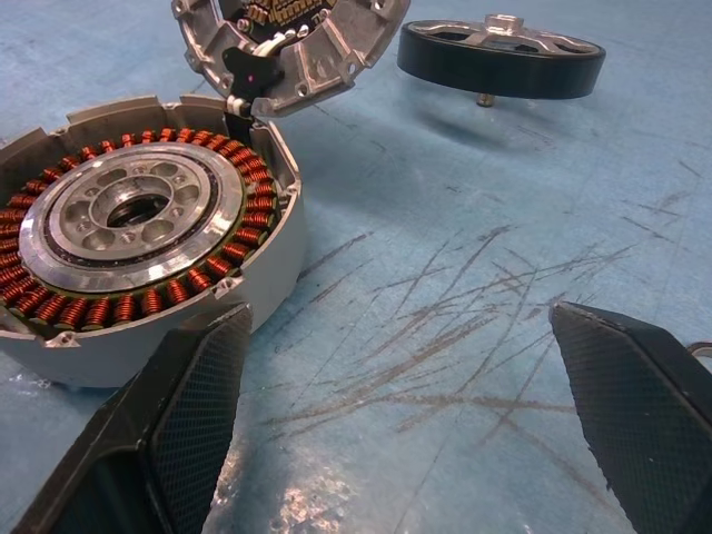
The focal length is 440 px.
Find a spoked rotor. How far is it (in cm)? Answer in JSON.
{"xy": [501, 57], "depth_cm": 15.4}
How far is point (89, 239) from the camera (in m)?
0.12
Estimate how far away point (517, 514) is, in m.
0.10
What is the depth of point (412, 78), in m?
0.22
